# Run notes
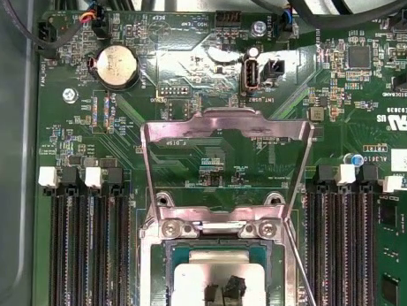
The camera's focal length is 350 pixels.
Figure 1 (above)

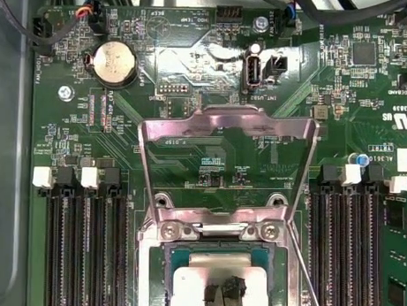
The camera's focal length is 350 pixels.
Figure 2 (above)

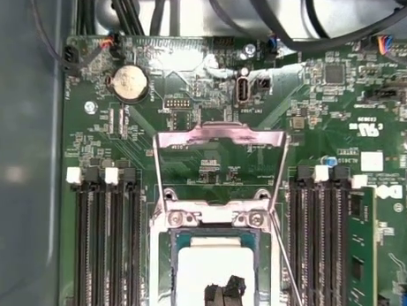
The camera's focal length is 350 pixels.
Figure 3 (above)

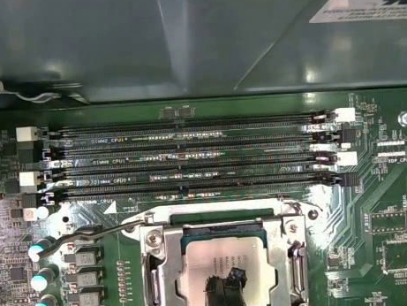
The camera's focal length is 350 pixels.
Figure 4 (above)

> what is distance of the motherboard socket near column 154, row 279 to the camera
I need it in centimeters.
17.5 cm.
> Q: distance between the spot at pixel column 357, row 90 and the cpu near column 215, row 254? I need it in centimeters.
Straight line: 11.2 cm.
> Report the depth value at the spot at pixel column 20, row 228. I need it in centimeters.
Somewhere near 17.7 cm.
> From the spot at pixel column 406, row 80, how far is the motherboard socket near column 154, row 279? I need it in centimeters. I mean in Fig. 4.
Estimated: 16.0 cm.
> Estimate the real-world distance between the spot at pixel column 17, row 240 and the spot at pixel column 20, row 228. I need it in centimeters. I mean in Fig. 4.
roughly 0.6 cm
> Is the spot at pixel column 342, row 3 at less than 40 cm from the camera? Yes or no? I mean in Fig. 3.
Yes.
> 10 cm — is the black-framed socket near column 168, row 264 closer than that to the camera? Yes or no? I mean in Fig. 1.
No.
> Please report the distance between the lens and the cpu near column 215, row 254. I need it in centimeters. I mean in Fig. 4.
Approximately 17.3 cm.
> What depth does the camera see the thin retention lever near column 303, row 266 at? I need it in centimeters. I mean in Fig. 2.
Roughly 16.7 cm from the viewpoint.
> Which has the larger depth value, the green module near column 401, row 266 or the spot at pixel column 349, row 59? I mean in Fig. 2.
The spot at pixel column 349, row 59 sits farther back.
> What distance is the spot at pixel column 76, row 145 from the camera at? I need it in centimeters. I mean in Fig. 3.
It's about 20.8 cm away.
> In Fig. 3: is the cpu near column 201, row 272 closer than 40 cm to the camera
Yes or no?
Yes.
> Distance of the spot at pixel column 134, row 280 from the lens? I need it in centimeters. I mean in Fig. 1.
The spot at pixel column 134, row 280 sits about 17.0 cm away.
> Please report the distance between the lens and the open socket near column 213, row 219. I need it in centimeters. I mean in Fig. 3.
I'd estimate 20.2 cm.
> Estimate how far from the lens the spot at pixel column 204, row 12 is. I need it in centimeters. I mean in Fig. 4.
The spot at pixel column 204, row 12 sits about 7.3 cm away.
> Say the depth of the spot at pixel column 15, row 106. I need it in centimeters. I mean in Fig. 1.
The spot at pixel column 15, row 106 sits about 16.0 cm away.
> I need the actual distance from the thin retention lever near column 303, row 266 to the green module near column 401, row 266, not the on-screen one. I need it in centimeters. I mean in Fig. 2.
Roughly 4.1 cm in a straight line.
